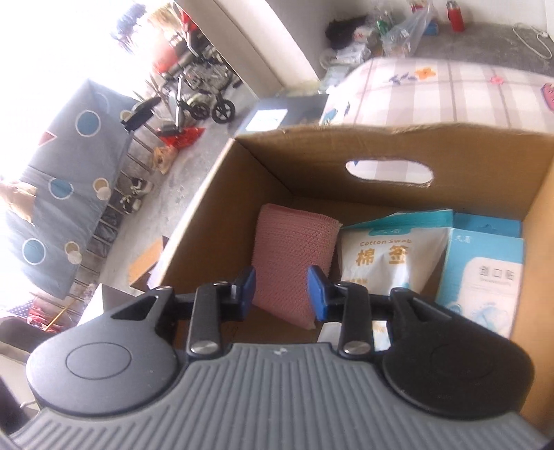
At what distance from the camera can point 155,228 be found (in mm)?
1871

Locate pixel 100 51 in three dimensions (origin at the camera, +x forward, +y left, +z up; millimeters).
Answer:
(1884, 2001, 1812)

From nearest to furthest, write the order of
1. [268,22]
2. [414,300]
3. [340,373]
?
[340,373]
[414,300]
[268,22]

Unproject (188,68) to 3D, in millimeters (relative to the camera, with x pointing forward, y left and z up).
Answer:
(1822, 785, 1231)

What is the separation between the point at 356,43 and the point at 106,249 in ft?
9.528

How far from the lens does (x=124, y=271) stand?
188.9 cm

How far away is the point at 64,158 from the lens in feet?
5.810

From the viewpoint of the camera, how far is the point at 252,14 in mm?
1224

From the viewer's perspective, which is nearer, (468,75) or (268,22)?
(468,75)

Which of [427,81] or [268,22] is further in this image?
[268,22]

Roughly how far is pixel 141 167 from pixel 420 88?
2.764 meters

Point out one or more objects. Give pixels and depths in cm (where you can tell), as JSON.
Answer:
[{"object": "plaster box", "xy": [485, 277]}, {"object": "pink sponge", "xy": [294, 249]}, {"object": "blue quilt", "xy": [62, 193], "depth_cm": 178.4}, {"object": "swab bag", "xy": [384, 252]}]

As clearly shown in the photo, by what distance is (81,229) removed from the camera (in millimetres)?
1954

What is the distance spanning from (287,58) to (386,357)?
5.942 feet

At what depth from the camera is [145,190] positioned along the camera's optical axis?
7.647ft

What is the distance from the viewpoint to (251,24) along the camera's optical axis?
1315mm

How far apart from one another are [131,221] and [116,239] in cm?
30.7

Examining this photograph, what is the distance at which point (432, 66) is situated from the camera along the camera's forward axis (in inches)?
12.89
